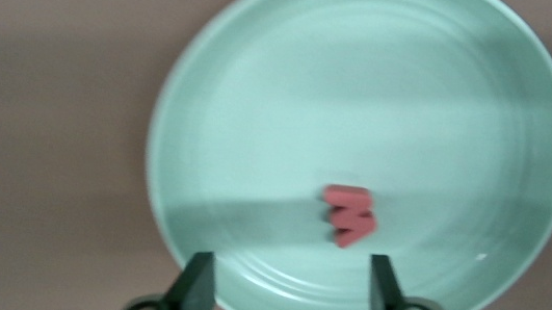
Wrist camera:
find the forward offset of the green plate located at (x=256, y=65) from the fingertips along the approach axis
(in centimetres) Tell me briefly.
About 3.0 cm, forward only.
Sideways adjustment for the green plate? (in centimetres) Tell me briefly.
Something like 1.8 cm left.
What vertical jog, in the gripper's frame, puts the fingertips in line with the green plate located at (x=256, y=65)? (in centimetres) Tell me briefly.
Move the gripper 8.5 cm up.
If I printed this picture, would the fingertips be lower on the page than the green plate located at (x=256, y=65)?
Yes.
